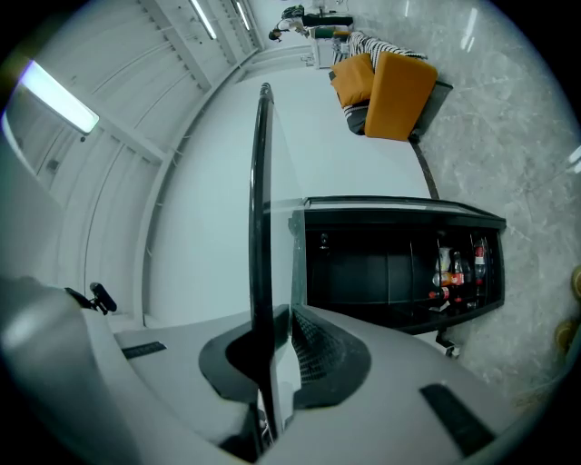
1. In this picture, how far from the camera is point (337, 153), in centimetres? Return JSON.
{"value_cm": 92.8}
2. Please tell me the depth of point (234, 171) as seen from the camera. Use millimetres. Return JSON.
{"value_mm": 1079}
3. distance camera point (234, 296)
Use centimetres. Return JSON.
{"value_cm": 83.5}
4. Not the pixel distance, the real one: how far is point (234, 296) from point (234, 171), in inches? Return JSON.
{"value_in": 39.4}
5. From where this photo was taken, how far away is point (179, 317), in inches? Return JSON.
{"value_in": 34.5}
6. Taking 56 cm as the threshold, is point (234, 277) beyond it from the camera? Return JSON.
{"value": true}
